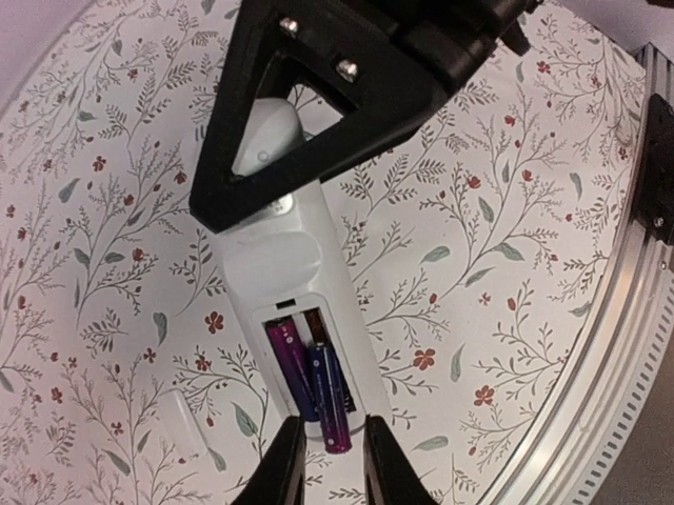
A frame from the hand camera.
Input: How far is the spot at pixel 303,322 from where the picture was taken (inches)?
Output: 4.8 inches
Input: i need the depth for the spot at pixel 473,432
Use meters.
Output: 0.255 meters
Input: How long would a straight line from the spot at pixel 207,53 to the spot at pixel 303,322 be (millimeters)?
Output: 322 millimeters
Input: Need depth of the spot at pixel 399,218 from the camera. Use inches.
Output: 11.3 inches
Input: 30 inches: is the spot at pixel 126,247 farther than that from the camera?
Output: no
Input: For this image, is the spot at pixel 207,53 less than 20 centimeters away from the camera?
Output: no
